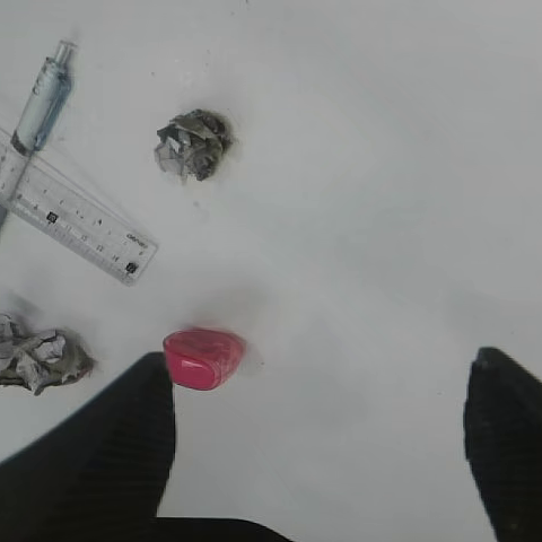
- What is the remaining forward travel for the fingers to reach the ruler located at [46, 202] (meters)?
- Close to 0.198 m.
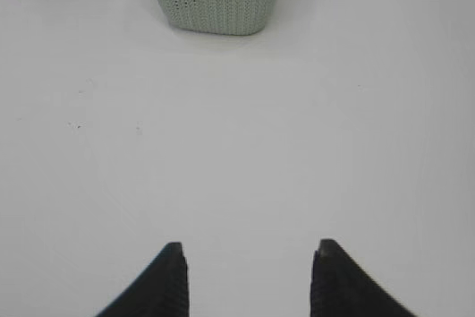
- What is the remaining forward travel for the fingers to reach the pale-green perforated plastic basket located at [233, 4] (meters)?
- Close to 0.406 m.
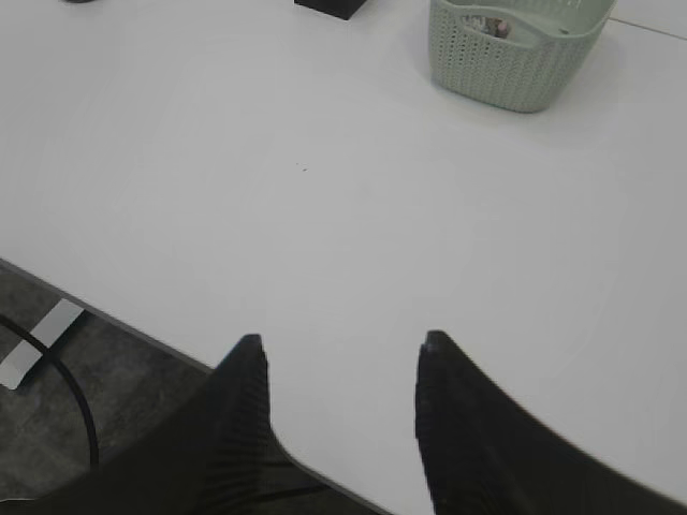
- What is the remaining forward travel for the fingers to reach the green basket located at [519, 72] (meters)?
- Close to 0.381 m.
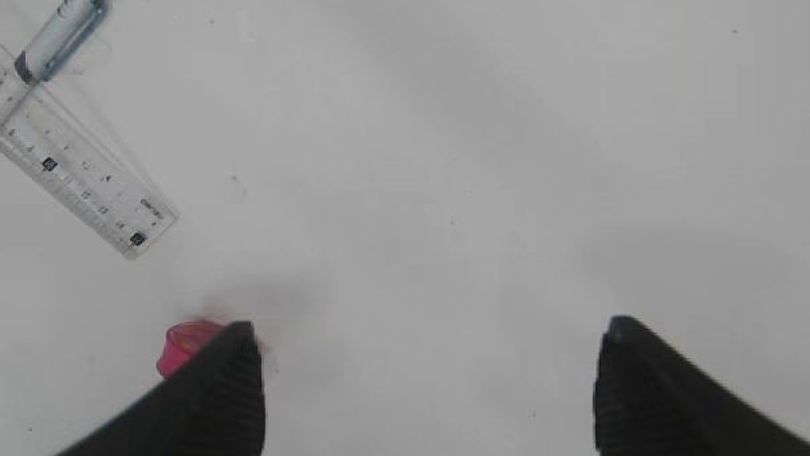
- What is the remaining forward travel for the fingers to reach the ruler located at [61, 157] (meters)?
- Close to 0.188 m.
